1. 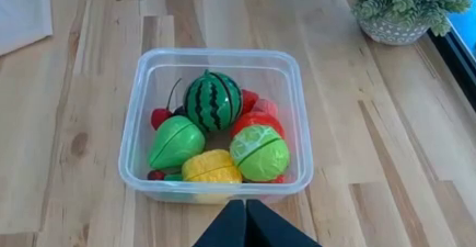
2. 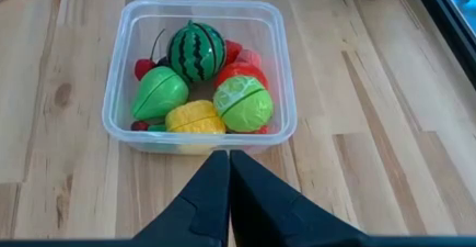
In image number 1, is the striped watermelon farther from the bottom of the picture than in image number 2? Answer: No
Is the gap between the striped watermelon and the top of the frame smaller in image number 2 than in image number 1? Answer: Yes
